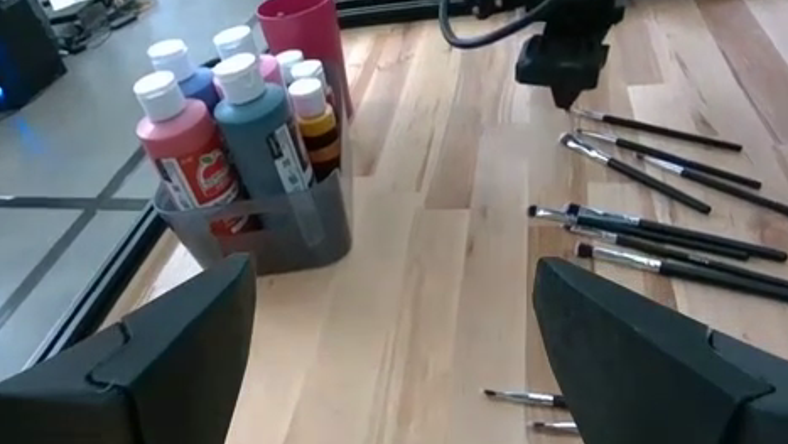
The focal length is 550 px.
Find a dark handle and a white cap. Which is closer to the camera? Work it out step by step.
Dark handle: pixel (623, 167), depth ≈ 42.6 cm
White cap: pixel (237, 73), depth ≈ 33.8 cm
Depths: 33.8 < 42.6
Closer to the camera: white cap
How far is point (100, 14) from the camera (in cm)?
408.0
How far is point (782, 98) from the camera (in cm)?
45.4
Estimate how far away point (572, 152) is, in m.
0.46
